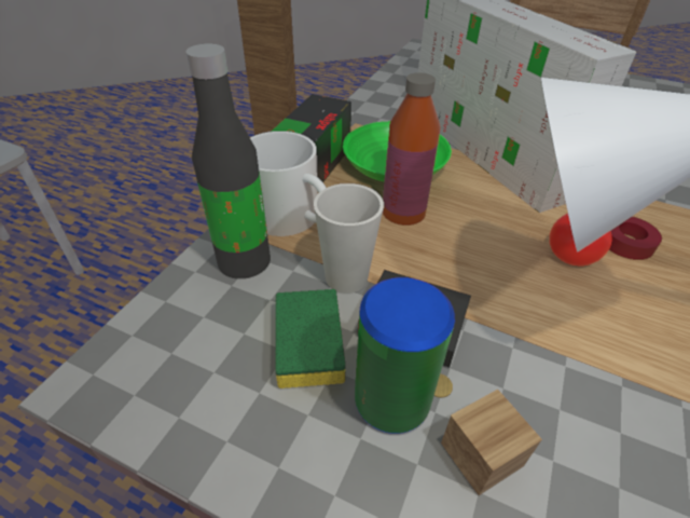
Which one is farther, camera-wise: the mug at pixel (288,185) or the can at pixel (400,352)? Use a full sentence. Measured from the camera, the farther of the mug at pixel (288,185) and the can at pixel (400,352) is the mug.
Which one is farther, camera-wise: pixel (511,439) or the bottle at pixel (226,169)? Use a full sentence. Measured from the camera, the farther of pixel (511,439) and the bottle at pixel (226,169) is the bottle at pixel (226,169).
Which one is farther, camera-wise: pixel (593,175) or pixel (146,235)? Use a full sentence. Measured from the camera, the farther of pixel (593,175) and pixel (146,235) is pixel (146,235).
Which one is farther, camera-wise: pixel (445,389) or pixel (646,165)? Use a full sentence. Measured from the camera, the farther of pixel (445,389) and pixel (646,165) is pixel (445,389).
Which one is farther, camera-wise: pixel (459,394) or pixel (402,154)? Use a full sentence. Measured from the camera, the farther of pixel (459,394) and pixel (402,154) is pixel (402,154).
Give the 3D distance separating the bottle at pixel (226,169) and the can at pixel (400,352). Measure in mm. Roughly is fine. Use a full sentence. The distance from the bottle at pixel (226,169) to the can at pixel (400,352) is 228 millimetres.
